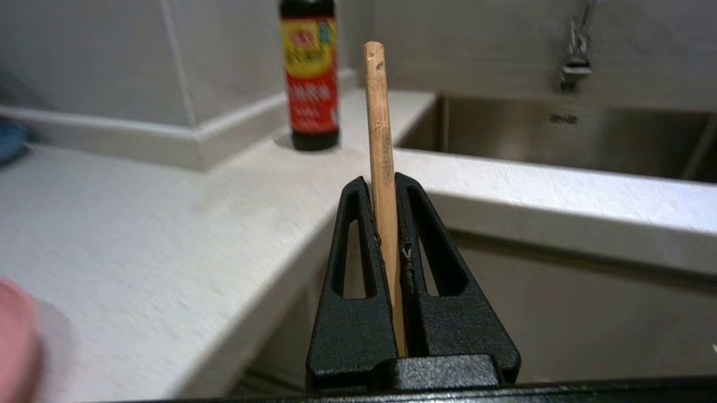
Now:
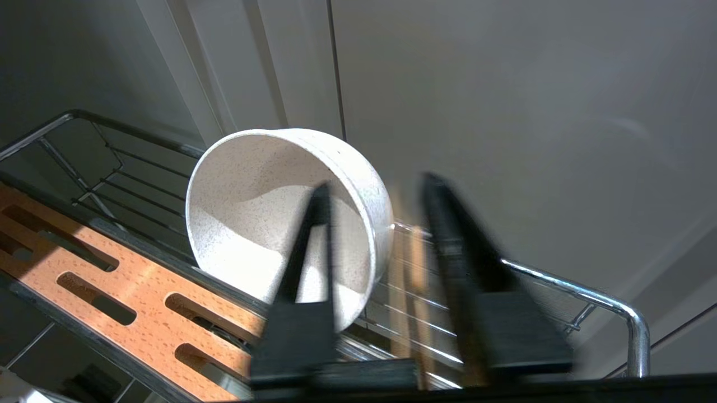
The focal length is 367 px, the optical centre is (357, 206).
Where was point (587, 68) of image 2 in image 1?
[535, 355]
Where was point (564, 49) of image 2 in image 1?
[523, 347]
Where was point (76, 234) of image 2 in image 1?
out of view
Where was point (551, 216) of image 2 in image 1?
out of view
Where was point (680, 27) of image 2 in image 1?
[568, 347]
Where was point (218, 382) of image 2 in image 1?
out of view
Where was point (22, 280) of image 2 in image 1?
out of view
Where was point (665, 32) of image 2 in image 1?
[563, 348]
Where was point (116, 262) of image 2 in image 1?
out of view
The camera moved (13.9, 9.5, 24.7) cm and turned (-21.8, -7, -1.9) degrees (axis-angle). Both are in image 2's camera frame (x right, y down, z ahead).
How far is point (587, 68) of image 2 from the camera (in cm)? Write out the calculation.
In image 1: (535, 355)
Lens distortion: small
Without the rotation = (535, 355) rotated by (21.8, 7, 1.9) degrees = (574, 219)
Disparity in y = 219 - 68 = 151 px
Pixels from centre = 219 - 206 = 13 px
Depth = (focal length * move down - pixels from centre * move ahead) / disparity = (367 * 9.5 - 13 * 24.7) / 151 = (3486.5 - 321.1) / 151 = 3165.4 / 151 = 21.0 cm
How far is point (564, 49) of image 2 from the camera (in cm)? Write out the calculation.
In image 1: (523, 347)
Lens distortion: small
Without the rotation = (523, 347) rotated by (21.8, 7, 1.9) degrees = (564, 211)
Disparity in y = 211 - 49 = 162 px
Pixels from centre = 211 - 206 = 5 px
Depth = (focal length * move down - pixels from centre * move ahead) / disparity = (367 * 9.5 - 5 * 24.7) / 162 = (3486.5 - 123.5) / 162 = 3363 / 162 = 20.8 cm
